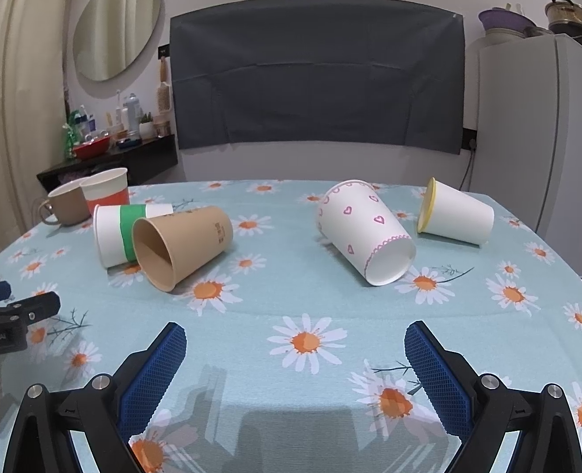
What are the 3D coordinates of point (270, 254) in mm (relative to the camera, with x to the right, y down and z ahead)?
(-21, 19, 287)

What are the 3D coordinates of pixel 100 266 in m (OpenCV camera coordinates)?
(-0.230, 0.034, 0.269)

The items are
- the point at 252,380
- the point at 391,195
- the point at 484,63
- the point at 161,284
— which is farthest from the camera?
the point at 484,63

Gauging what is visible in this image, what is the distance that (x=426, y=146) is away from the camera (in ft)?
3.02

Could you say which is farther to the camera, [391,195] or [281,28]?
[281,28]

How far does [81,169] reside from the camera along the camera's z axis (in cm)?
85.3

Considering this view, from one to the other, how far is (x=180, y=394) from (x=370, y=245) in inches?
7.06

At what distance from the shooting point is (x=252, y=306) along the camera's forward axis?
0.711 feet

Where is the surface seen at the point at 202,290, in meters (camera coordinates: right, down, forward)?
(-0.080, 0.049, 0.235)

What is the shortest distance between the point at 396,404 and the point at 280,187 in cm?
41.6

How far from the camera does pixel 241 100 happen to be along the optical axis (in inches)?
36.88

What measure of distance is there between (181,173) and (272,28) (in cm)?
71.4

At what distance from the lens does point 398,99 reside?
858mm

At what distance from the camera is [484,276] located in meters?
0.24

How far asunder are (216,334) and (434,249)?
0.25m

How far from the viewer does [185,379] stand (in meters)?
0.15

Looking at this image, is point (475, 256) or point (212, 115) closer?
point (475, 256)

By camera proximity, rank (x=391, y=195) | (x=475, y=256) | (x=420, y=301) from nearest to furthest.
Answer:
(x=420, y=301) < (x=475, y=256) < (x=391, y=195)

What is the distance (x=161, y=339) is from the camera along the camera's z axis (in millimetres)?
91

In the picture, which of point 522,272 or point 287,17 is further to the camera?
point 287,17

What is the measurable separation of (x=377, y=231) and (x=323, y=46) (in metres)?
0.90

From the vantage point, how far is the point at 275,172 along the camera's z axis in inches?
41.51

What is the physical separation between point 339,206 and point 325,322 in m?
0.11
